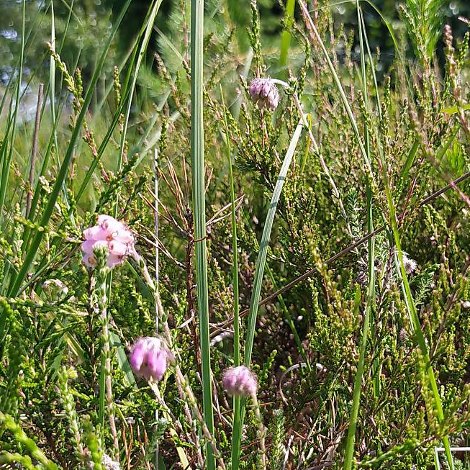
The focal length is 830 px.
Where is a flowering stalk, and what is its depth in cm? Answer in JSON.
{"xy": [104, 340], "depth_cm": 32.1}
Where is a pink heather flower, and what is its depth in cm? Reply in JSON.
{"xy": [108, 241], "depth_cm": 37.6}
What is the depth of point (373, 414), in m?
0.446
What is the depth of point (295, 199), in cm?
55.1
